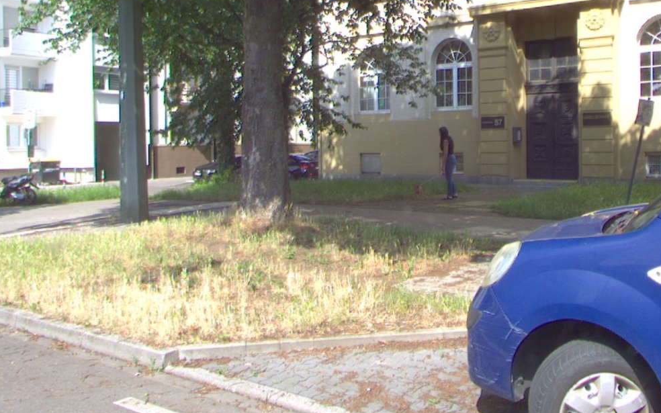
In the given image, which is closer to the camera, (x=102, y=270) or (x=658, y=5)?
(x=102, y=270)

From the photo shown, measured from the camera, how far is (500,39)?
65.2ft

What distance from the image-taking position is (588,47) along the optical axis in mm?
18159

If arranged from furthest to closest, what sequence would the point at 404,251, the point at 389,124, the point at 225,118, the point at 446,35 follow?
1. the point at 389,124
2. the point at 446,35
3. the point at 225,118
4. the point at 404,251

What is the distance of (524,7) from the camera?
19017 mm

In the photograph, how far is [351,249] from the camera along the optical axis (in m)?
8.39

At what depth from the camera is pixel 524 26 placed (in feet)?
65.7

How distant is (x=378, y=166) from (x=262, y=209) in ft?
46.3

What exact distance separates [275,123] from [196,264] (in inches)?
117

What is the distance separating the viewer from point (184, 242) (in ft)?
30.8

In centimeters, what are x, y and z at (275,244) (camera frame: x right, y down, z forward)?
(-70, 47, 882)

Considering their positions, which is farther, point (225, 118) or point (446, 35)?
point (446, 35)

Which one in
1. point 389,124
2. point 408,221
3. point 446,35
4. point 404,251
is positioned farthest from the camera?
point 389,124

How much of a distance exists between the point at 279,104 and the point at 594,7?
40.0ft

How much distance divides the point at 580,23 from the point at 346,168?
9.81m

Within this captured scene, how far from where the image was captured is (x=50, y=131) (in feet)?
116

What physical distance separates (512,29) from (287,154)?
12.4m

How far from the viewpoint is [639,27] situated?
17.7 meters

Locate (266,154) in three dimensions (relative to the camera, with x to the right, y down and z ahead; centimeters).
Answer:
(-94, -76, 993)

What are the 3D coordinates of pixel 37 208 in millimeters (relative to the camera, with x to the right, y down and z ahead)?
(-7312, 13, 17314)

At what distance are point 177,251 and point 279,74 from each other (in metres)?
3.05

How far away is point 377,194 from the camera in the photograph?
1602 centimetres

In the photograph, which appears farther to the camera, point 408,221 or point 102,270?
point 408,221
